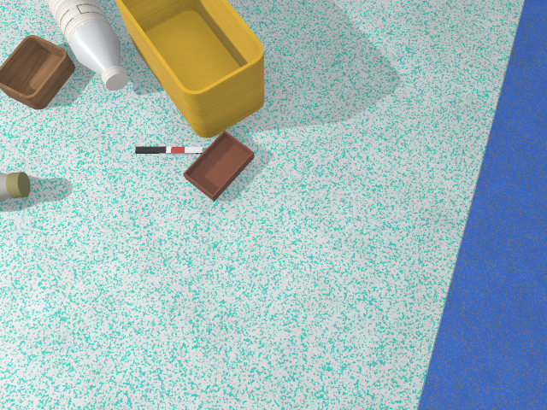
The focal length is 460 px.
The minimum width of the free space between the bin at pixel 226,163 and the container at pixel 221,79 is 8 mm.
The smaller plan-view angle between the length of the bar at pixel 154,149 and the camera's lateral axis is 0 degrees.
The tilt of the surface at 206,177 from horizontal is 0 degrees.
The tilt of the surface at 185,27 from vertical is 90 degrees.
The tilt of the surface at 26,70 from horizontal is 1 degree.
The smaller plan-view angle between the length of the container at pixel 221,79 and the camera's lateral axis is 55 degrees.
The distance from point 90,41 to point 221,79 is 196 mm.
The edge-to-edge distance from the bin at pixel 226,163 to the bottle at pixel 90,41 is 138 mm.
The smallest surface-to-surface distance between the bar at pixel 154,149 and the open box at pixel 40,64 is 136 mm.
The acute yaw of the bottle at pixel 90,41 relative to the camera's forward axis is 32 degrees.
